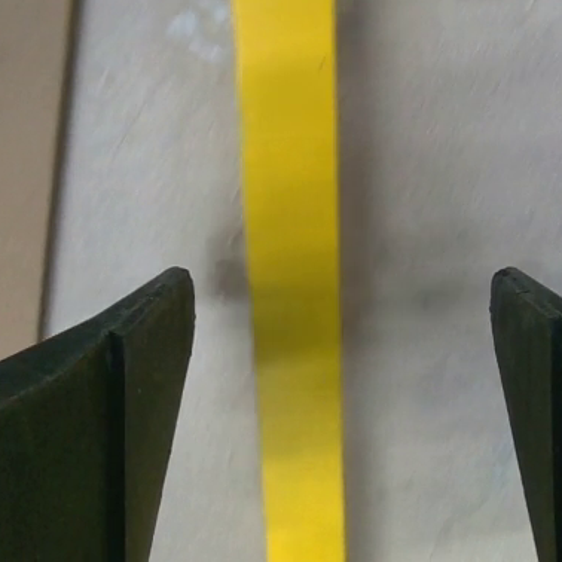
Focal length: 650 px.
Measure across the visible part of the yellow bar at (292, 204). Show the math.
Real size: about 2.1 cm
Endpoints: (244, 206), (338, 203)
Apparent size = sqrt((338 - 244)^2 + (206 - 203)^2) = 94 px
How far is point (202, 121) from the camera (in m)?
0.152
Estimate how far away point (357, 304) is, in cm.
16.6
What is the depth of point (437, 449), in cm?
17.9
